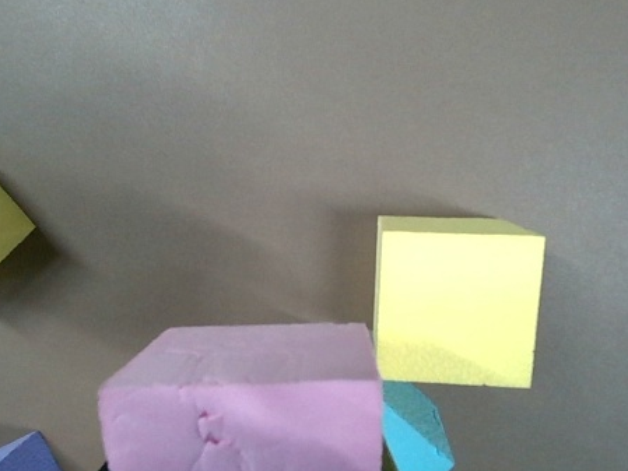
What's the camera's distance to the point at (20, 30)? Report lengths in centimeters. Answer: 27.6
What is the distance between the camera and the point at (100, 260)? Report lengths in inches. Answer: 11.3
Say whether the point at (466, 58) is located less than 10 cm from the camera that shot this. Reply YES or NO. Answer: NO.
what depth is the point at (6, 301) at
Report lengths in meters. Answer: 0.295
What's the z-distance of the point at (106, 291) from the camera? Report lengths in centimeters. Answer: 28.9
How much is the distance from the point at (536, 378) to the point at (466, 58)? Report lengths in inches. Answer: 6.3
